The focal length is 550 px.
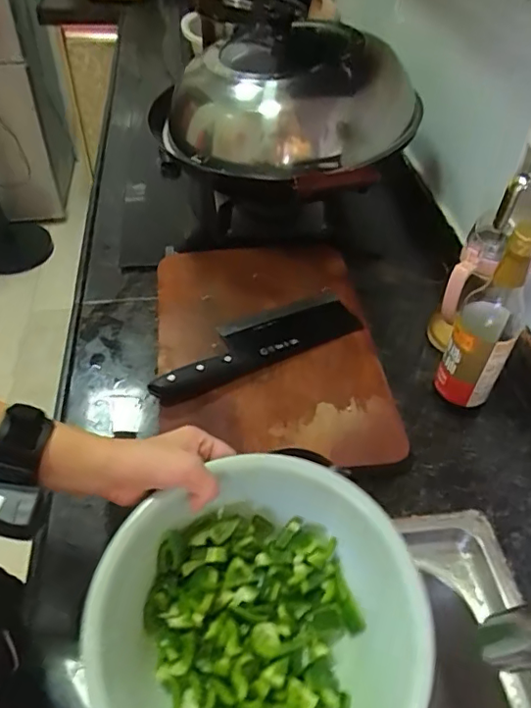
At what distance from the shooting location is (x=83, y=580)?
0.524 meters

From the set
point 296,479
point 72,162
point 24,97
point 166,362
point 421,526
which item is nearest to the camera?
point 296,479

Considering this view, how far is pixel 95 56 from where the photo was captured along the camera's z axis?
1.739 metres

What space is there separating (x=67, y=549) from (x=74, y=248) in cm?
187.9

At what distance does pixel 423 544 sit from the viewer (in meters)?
0.589

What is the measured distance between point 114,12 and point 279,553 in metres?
1.887

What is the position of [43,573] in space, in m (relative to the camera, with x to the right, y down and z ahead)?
(-0.210, 0.208, 0.522)

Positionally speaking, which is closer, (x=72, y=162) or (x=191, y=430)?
(x=191, y=430)

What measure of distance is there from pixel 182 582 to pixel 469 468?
33.9 cm

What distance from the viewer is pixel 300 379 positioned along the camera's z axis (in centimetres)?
66.0

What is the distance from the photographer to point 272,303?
751mm

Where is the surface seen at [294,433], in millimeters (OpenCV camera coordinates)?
(32, 89, 616)

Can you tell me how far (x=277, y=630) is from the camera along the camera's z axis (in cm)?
45.8

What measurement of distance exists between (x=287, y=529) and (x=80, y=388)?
13.31 inches

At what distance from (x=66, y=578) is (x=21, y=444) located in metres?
0.190

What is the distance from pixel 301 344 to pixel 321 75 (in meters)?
0.359

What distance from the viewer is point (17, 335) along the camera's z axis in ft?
6.695

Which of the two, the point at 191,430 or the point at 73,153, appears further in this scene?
the point at 73,153

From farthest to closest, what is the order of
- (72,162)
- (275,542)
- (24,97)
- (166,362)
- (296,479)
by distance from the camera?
(72,162) > (24,97) > (166,362) > (275,542) > (296,479)

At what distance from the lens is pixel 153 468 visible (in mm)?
421

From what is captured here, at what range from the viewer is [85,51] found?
1.747 metres

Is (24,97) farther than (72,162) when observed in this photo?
No

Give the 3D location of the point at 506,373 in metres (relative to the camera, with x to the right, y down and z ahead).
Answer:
(0.303, 0.024, 0.691)
